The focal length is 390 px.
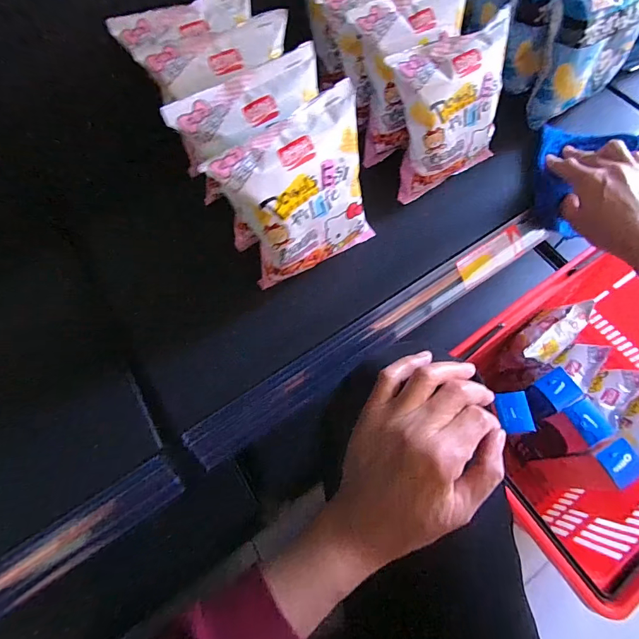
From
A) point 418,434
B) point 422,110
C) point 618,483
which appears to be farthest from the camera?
point 618,483

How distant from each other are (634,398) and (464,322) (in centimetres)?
31.9

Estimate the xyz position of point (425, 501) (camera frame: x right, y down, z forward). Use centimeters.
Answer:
(7.2, 11.9, 27.1)

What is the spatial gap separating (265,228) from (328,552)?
251 mm

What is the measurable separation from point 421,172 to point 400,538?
349 millimetres

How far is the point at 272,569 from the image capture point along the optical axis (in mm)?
295

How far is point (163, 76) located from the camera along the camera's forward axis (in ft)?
1.121

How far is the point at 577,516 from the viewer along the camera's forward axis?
610mm

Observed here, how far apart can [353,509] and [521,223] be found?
0.361m

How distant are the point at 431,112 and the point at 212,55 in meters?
0.214

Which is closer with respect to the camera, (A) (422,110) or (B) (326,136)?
(B) (326,136)

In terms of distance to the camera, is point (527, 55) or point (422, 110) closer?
point (422, 110)

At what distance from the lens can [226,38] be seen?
35.1 centimetres

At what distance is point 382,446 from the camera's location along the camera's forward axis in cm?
29.0

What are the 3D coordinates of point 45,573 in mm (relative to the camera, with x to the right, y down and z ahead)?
(-229, 211, 364)

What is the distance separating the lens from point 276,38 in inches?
14.16

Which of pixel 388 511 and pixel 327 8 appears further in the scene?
pixel 327 8

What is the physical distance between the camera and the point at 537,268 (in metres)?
0.785

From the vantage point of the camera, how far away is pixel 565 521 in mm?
620

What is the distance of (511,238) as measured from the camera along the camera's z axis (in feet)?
1.461

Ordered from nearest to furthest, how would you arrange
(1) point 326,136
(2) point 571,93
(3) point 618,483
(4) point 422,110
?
(1) point 326,136
(4) point 422,110
(2) point 571,93
(3) point 618,483

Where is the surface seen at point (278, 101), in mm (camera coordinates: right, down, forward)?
(-36, -196, 335)

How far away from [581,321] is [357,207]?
450 mm
